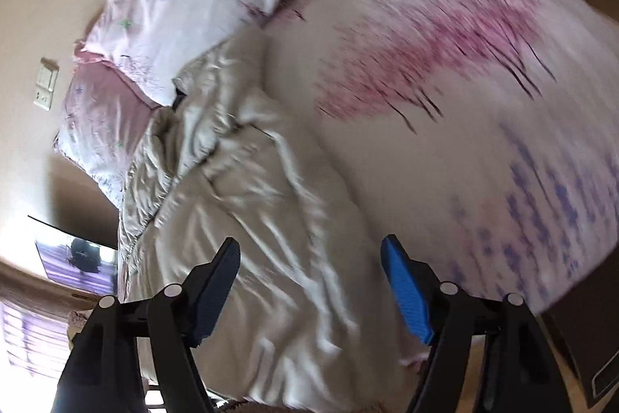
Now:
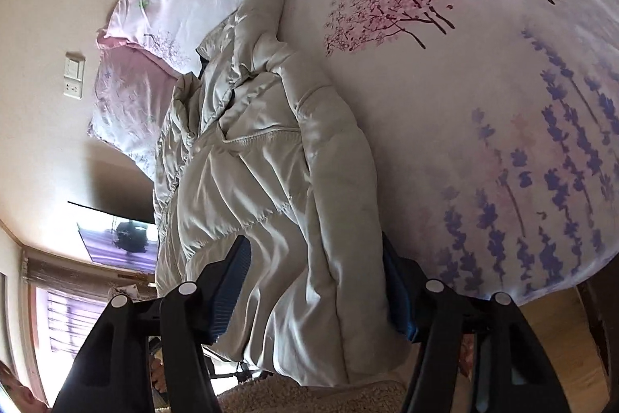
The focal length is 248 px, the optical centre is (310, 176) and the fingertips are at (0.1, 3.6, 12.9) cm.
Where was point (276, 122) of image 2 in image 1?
[276, 191]
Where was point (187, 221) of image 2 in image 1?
[176, 269]
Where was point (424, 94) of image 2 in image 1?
[410, 178]
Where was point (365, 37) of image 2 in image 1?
[356, 108]
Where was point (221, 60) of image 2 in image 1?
[205, 104]
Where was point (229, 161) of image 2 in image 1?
[224, 219]
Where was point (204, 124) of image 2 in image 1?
[184, 167]
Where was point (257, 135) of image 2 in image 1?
[255, 199]
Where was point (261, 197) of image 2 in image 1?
[261, 258]
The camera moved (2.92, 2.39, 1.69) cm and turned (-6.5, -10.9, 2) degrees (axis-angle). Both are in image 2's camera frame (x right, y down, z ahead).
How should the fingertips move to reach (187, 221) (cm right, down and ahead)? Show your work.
Same point in image 1: (176, 269)
Lens distortion: too large to triangulate
Depth ≈ 20.4 cm
Right of the camera ≈ -11.3 cm
Down from the camera ≈ 4.1 cm
From the fingertips = (right, down, depth) − fingertips = (-11.3, 4.1, 20.4) − (0.1, 3.6, 12.9) = (-11.4, 0.5, 7.5) cm
Between the fingers? no
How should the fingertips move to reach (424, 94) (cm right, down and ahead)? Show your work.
Same point in image 1: (410, 178)
Lens distortion: too large to triangulate
Depth ≈ 11.5 cm
Right of the camera ≈ 6.0 cm
Down from the camera ≈ -4.3 cm
From the fingertips = (right, down, depth) − fingertips = (6.0, -4.3, 11.5) − (0.1, 3.6, 12.9) = (5.9, -7.9, -1.4) cm
Between the fingers? no
